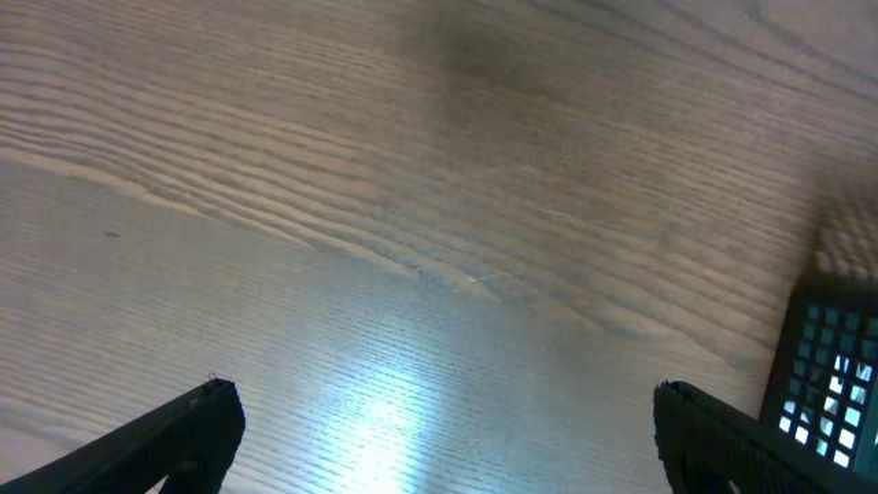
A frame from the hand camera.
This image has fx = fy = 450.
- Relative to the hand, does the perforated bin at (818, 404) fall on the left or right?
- Right.
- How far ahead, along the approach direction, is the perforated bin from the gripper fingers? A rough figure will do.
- About 133 millimeters.
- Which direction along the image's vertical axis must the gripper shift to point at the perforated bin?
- Down.
